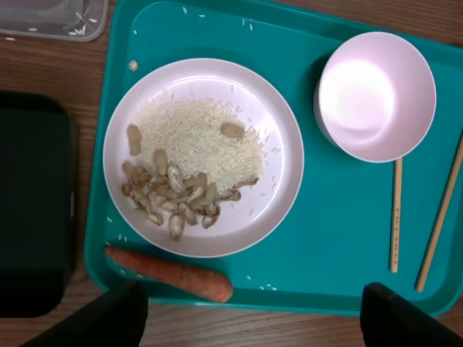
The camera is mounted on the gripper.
Question: After the wrist spins the camera 360 degrees about its viewing axis, where does the teal tray near x=317, y=259 appear, left or right?
Answer: right

Question: If you ran np.fliplr on the photo, which side would the teal tray near x=317, y=259 appear on, right or left?
Answer: left

